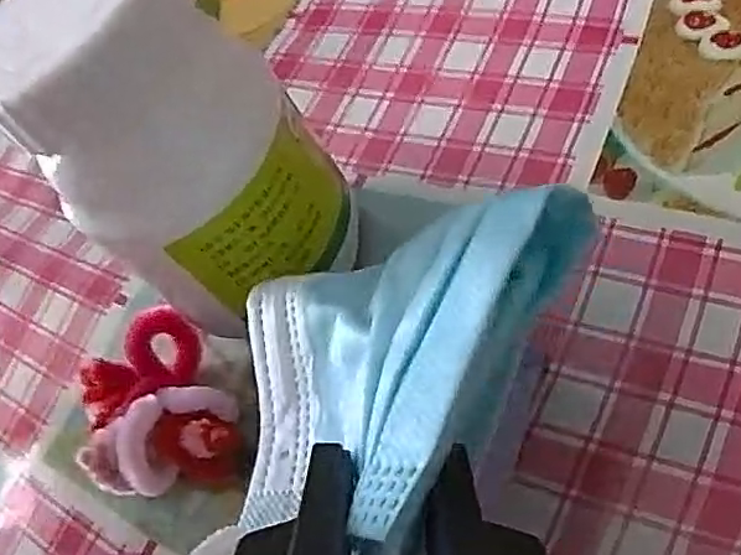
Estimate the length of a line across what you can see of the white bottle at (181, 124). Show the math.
Actual span ~ 5.4 cm
Opposite edges: (68, 220), (262, 56)
Apparent span = sqrt((262 - 68)**2 + (220 - 56)**2) = 254 px
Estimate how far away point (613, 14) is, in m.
0.211
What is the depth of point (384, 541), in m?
0.104
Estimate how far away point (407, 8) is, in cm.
24.8
